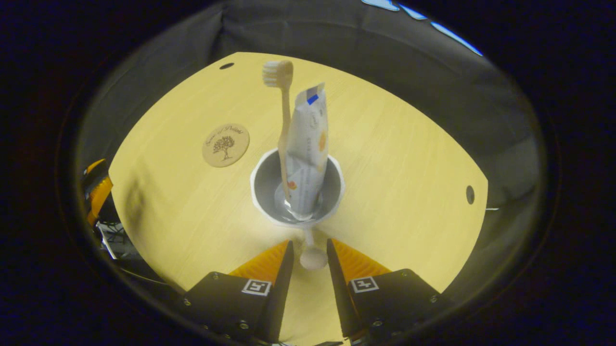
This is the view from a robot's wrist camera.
Checking: how far is the spot at pixel (x=213, y=253) from my camera right now? Answer in centimeters.
=> 19.0 centimetres
The spot at pixel (x=407, y=120) is how far from the camera? Answer in centimeters.
=> 31.3 centimetres
Tell me how far into the scene the spot at pixel (x=231, y=77) sits, measured from the camera. Answer in centimeters.
=> 33.3 centimetres
If I'm looking through this camera, how far away is the spot at pixel (x=375, y=278)? Answer in centimeters.
=> 6.6 centimetres
Find the depth of the spot at pixel (x=189, y=103). Answer in centimeters.
=> 29.3 centimetres
What depth would a depth sensor at the camera report for the spot at pixel (x=246, y=206)? Answer in centimeters.
=> 22.3 centimetres
